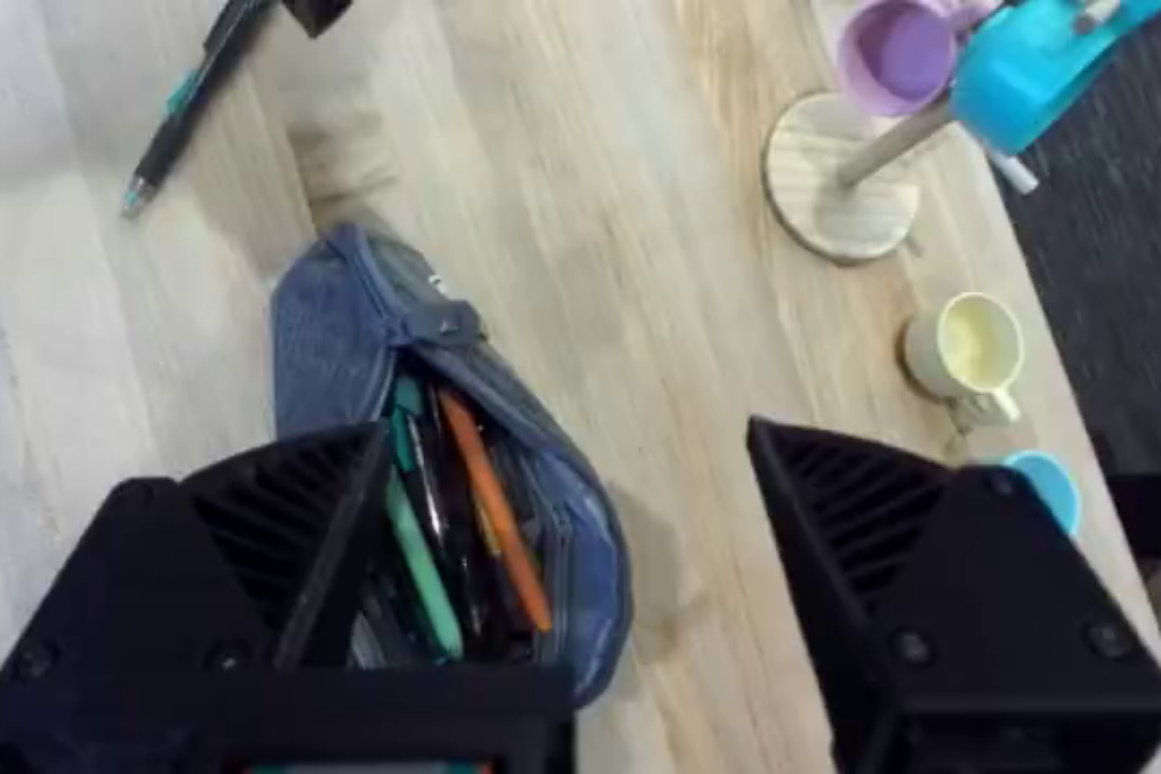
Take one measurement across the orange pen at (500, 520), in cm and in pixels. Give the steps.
True size ≈ 11.3 cm
Opposite edges: (446, 389), (547, 631)
Size in the image = √((547 - 446)² + (631 - 389)²) = 262 px
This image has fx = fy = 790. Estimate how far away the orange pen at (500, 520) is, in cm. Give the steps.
Distance = focal length · true size / size in the image = 790 · 11.3 / 262 = 34.1 cm
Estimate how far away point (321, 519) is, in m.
0.145
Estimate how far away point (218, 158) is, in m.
0.374
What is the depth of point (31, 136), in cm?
35.4
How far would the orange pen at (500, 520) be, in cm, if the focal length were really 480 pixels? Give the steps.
Distance = focal length · true size / size in the image = 480 · 11.3 / 262 = 20.7 cm
